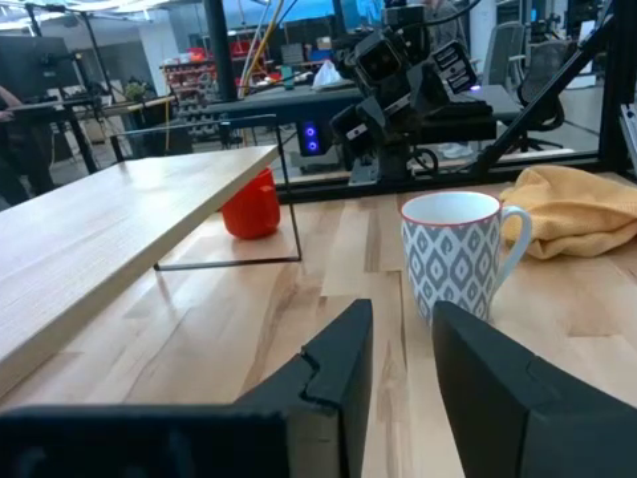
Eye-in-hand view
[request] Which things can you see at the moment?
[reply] Patterned mug, yellow-orange cloth, red container, wooden board, robot arm, office chairs.
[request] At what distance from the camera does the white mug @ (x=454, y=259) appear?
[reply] 31cm.
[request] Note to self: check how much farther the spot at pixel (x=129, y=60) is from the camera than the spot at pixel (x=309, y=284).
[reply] 290cm.
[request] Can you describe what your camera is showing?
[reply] My gripper's dark fingers are in front of a patterned mug on a wooden table, with a yellow-orange cloth, a red container and a raised wooden board nearby, and another robot arm and a cluttered workspace behind.
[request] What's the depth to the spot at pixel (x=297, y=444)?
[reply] 4cm.
